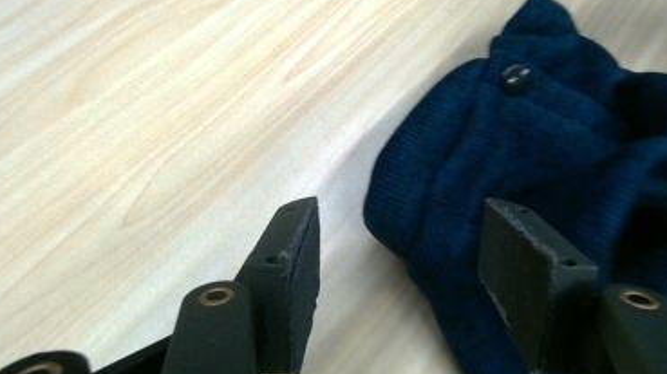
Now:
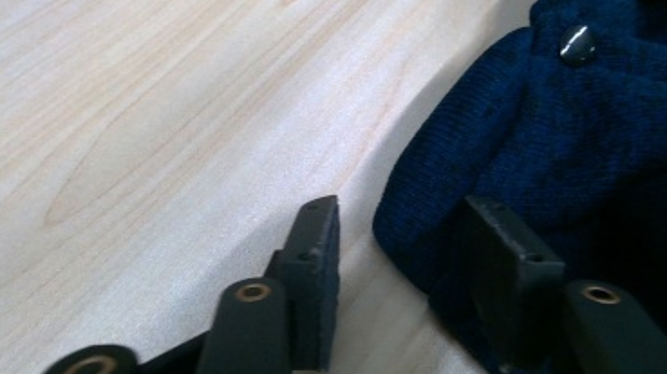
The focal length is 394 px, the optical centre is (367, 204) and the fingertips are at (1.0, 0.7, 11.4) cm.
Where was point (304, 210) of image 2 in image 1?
[281, 212]
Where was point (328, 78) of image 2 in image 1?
[313, 132]
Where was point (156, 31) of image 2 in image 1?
[199, 99]
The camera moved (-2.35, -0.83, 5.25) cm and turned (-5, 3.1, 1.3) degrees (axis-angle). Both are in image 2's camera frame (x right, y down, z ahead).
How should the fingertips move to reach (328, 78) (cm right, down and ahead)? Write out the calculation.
Same point in image 1: (313, 132)
Lens distortion: small
Without the rotation = (313, 132) rotated by (5, -3.1, -1.3) degrees = (288, 96)
Shift in x = 288 − 328 = -40 px
Pixels from centre = 288 − 367 = -79 px
Depth = (focal length × move right − pixels from centre × move ahead) ÷ shift = (394 × (-2.35) − (-79) × 5.25) ÷ (-40) = (-925.9 − (-414.75)) ÷ (-40) = -511.15 ÷ (-40) = 12.8 cm
Right of the camera = (x − centre x) × depth ÷ focal length = (328 − 367) × 12.8 ÷ 394 = -1.3 cm
Down from the camera = (y − centre y) × depth ÷ focal length = (78 − 204) × 12.8 ÷ 394 = -4.1 cm
Offset = (right, down, depth) − fingertips = (-1.3, -4.1, 12.8) − (1.0, 0.7, 11.4) = (-2.3, -4.8, 1.4) cm
Between the fingers? no
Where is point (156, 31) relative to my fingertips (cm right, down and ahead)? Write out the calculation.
Same point in image 1: (199, 99)
Lens distortion: small
Without the rotation = (199, 99) rotated by (5, -3.1, -1.3) degrees = (165, 62)
Shift in y = 62 − 31 = 31 px
Pixels from centre = 62 − 204 = -142 px
Depth = (focal length × move down − pixels from centre × move ahead) ÷ shift = (394 × (-0.83) − (-142) × 5.25) ÷ 31 = (-327.02 − (-745.5)) ÷ 31 = 418.48 ÷ 31 = 13.5 cm
Right of the camera = (x − centre x) × depth ÷ focal length = (156 − 367) × 13.5 ÷ 394 = -7.2 cm
Down from the camera = (y − centre y) × depth ÷ focal length = (31 − 204) × 13.5 ÷ 394 = -5.9 cm
Offset = (right, down, depth) − fingertips = (-7.2, -5.9, 13.5) − (1.0, 0.7, 11.4) = (-8.2, -6.6, 2.1) cm
Between the fingers? no
